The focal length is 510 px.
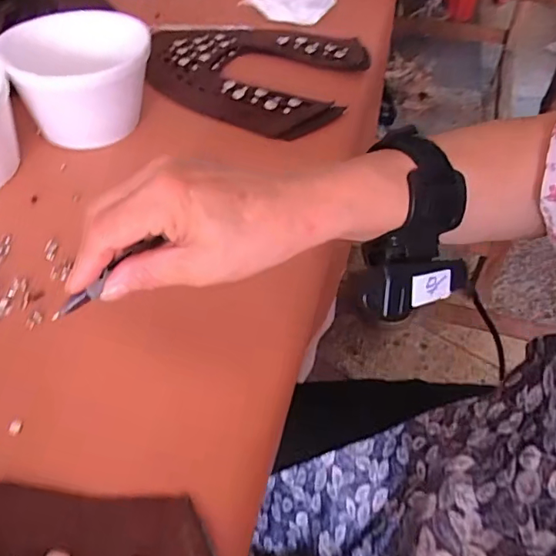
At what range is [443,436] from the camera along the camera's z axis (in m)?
0.43

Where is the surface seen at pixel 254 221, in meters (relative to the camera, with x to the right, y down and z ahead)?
(-0.012, -0.028, 0.245)

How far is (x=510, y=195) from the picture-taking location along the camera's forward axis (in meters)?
0.31

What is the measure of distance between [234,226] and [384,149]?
0.11 meters

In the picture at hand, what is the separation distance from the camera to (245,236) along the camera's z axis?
0.25 metres

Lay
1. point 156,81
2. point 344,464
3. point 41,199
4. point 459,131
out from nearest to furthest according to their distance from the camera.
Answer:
point 459,131 < point 41,199 < point 344,464 < point 156,81

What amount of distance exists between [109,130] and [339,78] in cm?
23.7

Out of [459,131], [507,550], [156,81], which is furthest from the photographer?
[156,81]

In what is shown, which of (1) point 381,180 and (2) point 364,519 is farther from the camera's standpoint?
(2) point 364,519

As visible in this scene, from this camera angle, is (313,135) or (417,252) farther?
(313,135)

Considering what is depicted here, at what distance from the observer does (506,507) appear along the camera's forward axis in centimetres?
26.3

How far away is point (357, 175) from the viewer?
0.27 meters

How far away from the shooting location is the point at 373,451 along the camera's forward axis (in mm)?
445

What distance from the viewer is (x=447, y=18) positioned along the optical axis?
1.72 m

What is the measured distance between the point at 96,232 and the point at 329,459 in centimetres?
30.0

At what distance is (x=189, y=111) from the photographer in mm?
478

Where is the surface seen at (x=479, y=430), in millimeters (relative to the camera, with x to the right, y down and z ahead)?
(113, 84, 311)

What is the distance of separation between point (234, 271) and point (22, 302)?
16.4 centimetres

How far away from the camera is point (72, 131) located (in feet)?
1.38

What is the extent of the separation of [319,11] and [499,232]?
382 millimetres

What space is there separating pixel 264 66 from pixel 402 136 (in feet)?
0.96

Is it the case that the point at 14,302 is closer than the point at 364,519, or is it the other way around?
the point at 14,302

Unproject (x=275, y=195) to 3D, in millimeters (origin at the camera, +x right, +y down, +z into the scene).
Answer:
(-2, -42, 253)
